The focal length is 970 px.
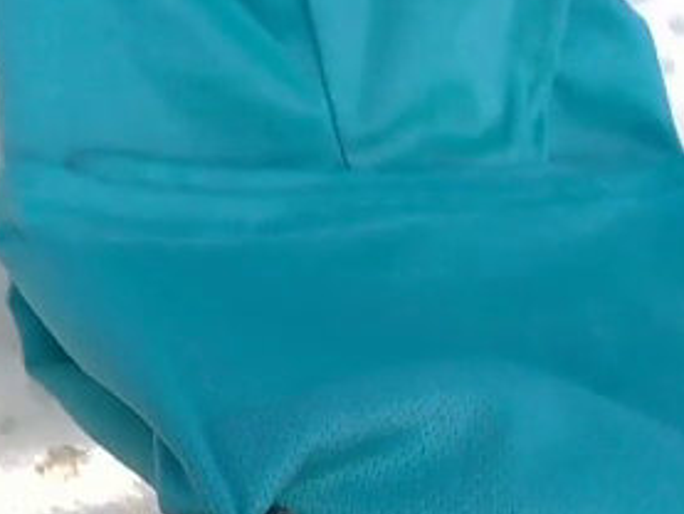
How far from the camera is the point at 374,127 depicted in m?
0.300

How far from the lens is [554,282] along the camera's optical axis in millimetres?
263

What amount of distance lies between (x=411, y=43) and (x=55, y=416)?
0.508 ft

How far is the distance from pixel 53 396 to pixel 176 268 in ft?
0.192

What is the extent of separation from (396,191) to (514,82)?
63 mm

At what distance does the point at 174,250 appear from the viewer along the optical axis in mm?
254

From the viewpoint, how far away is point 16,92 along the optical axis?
26.1 centimetres

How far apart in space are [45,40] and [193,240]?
6.7 centimetres

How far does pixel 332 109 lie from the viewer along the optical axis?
296 millimetres

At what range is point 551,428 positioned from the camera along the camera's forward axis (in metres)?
0.170

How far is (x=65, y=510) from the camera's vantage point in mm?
269

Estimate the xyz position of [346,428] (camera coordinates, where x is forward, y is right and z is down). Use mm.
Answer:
(152, 1, 27)

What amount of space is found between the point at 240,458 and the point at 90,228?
0.126 metres

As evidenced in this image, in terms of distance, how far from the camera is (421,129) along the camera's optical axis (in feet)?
1.010

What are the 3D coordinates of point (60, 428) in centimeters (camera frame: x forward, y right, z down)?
(26.9, -8.1, 4.9)

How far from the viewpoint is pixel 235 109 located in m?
0.285

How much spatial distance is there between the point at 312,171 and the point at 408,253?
0.140 feet

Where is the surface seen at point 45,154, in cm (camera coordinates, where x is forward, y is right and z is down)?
(26.2, -8.1, -2.8)
